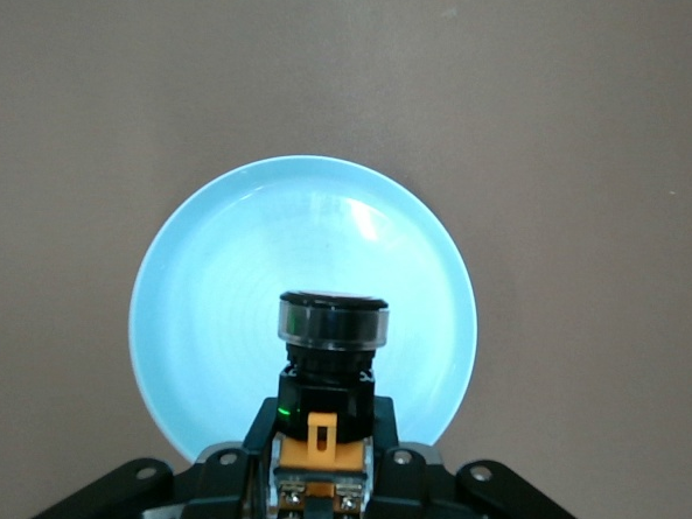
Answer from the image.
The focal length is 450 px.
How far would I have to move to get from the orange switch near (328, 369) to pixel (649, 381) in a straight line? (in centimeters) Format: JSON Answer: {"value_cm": 22.5}
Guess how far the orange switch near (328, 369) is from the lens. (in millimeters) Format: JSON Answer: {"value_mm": 125}
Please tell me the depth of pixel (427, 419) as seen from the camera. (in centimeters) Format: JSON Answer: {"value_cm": 24.4}
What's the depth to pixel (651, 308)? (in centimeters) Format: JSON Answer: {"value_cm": 25.5}
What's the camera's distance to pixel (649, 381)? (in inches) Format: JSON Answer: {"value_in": 10.0}
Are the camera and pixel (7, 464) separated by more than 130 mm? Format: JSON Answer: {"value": true}
